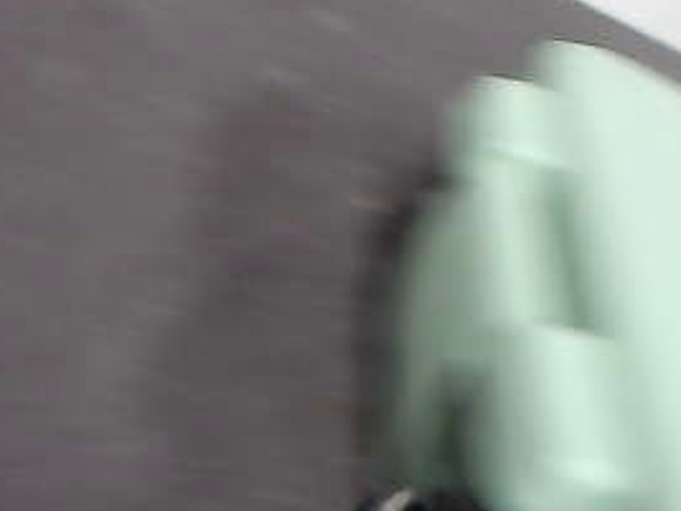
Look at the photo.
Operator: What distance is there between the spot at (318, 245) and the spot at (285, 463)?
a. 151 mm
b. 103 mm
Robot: b
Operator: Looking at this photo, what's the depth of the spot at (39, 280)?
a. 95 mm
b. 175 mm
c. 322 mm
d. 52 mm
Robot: c
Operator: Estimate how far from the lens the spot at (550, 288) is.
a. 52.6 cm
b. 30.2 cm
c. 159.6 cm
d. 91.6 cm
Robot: b
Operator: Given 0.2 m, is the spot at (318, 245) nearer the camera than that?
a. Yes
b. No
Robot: b
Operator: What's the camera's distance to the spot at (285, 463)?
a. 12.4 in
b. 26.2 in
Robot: a
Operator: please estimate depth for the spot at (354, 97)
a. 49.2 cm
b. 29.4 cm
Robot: a
